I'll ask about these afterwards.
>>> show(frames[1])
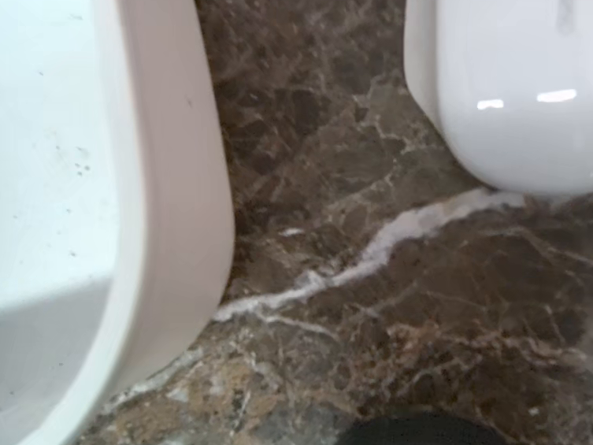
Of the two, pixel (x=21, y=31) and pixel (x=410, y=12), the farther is pixel (x=21, y=31).
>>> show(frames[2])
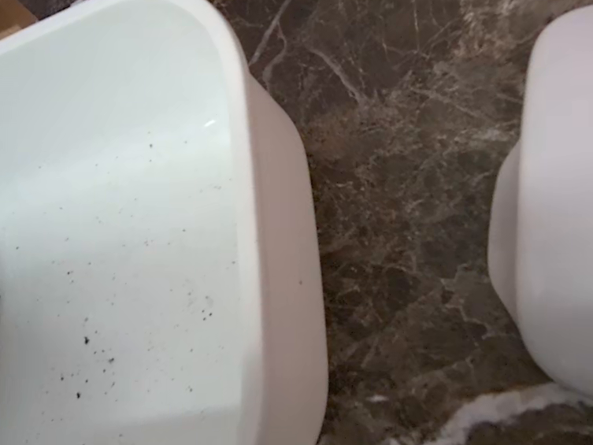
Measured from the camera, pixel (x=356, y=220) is 193 mm away.
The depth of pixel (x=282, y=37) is 228 mm.
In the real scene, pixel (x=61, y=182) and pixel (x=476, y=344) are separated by 205 mm, point to point.
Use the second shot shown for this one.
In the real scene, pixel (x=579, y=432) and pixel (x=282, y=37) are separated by 177 mm, point to point.
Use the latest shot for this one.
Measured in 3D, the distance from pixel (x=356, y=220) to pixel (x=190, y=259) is 72 mm.
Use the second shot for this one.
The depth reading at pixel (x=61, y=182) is 269 mm.
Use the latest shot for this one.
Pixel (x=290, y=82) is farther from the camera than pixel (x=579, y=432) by 75 mm.
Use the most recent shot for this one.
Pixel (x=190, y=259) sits 223 mm from the camera.
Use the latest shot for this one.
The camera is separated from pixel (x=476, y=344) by 164 mm.
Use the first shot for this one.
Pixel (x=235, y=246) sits 167 mm from the camera.
